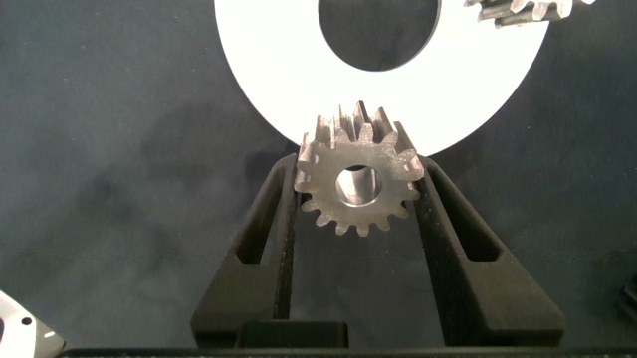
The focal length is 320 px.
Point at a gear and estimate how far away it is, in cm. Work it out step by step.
Pixel: (350, 198)
Edge pixels: (300, 191), (415, 151)
Apparent span = sqrt((415 - 300)^2 + (191 - 151)^2) = 122 px
Real span: about 3.7 cm
Distance = focal length * real span / apparent span = 320 * 3.7 / 122 = 9.7 cm
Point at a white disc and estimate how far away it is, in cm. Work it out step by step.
Pixel: (445, 90)
Edge pixels: (236, 77), (522, 77)
Apparent span = 522 - 236 = 286 px
Real span: about 12.4 cm
Distance = focal length * real span / apparent span = 320 * 12.4 / 286 = 13.9 cm
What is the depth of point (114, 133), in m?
0.170
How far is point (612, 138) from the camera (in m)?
0.149
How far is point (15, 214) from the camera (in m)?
0.195
